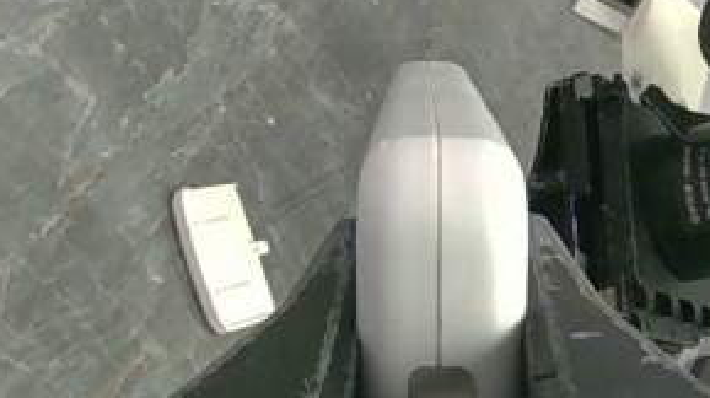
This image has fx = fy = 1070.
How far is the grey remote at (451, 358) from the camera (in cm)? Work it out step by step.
True span ≈ 1.5 cm
Edges: (362, 358), (519, 358)
Span in the image = 519 - 362 = 157 px
Distance from the camera = focal length * true span / span in the image = 1070 * 1.5 / 157 = 10.2 cm
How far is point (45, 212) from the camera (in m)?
0.31
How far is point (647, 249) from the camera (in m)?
0.38
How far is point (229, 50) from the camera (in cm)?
40.2
